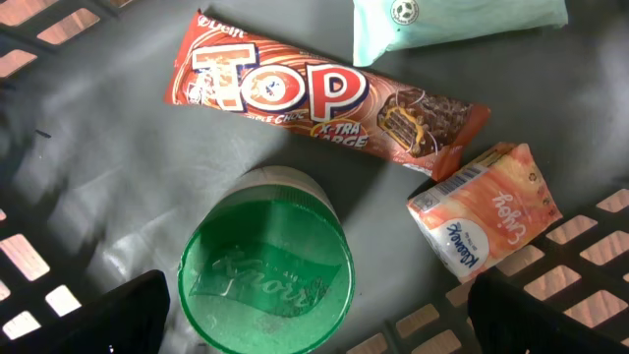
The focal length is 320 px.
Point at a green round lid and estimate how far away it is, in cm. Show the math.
Location: (267, 265)
Edge pixels: (180, 268), (353, 268)
Span in pixels = 353 - 180 = 173 px
True span ≈ 6.4 cm
Depth = focal length × true span / span in pixels = 320 × 6.4 / 173 = 11.8 cm
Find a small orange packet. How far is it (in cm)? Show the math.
Location: (482, 214)
Edge pixels: (431, 245), (540, 176)
Span in pixels = √((540 - 431)² + (245 - 176)²) = 129 px
True span ≈ 7.3 cm
Depth = focal length × true span / span in pixels = 320 × 7.3 / 129 = 18.1 cm
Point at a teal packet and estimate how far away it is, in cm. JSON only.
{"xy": [398, 25], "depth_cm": 16.7}
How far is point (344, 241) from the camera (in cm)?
12.0
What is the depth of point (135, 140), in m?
0.187
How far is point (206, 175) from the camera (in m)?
0.194
